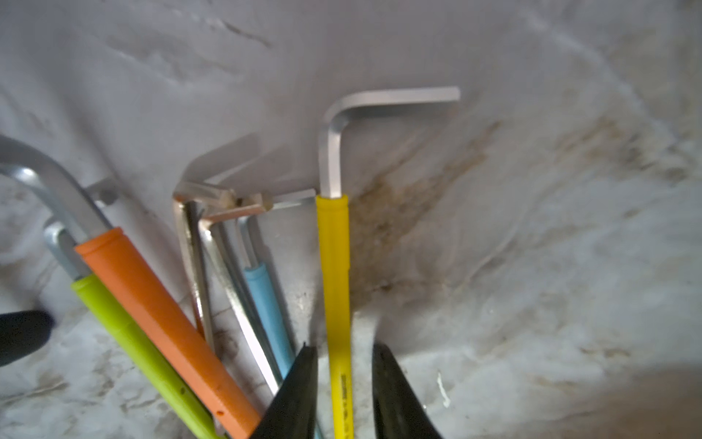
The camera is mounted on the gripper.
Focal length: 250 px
* **distance from fingertips to the yellow hex key at (334, 266):** 42mm
